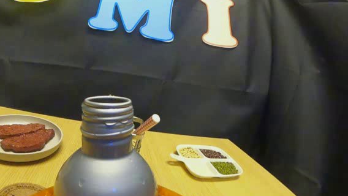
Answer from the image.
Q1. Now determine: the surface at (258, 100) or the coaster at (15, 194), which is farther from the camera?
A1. The surface at (258, 100)

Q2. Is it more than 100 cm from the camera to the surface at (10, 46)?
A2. Nope

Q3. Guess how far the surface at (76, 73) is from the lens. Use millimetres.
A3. 621 mm

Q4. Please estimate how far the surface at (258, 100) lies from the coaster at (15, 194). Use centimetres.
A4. 90 cm

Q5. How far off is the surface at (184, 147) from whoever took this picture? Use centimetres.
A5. 53 cm

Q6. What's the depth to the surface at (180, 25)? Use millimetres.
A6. 738 mm

